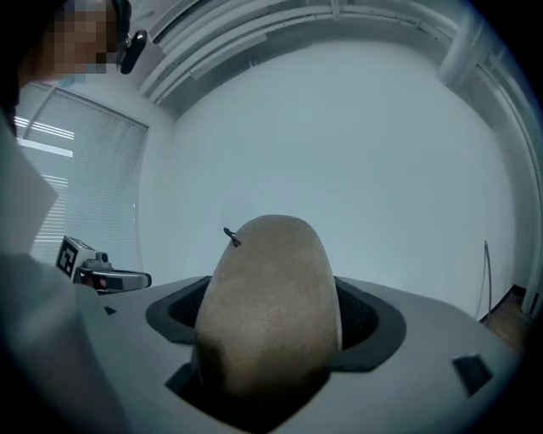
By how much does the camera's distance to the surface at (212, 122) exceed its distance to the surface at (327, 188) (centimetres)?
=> 30.2cm.
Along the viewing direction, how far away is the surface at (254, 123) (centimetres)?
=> 73.0cm.
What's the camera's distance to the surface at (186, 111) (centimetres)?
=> 107.6cm.
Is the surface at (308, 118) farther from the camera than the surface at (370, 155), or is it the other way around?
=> The surface at (308, 118).
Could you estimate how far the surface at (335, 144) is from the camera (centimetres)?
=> 56.3cm.
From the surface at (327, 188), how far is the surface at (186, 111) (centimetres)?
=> 172.7cm.
